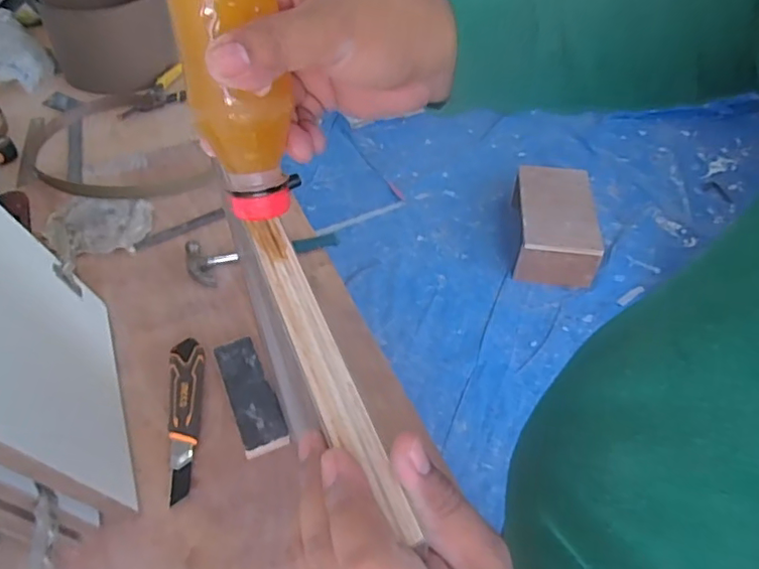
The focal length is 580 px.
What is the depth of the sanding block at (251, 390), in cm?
77.6
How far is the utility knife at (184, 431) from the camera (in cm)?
76.0
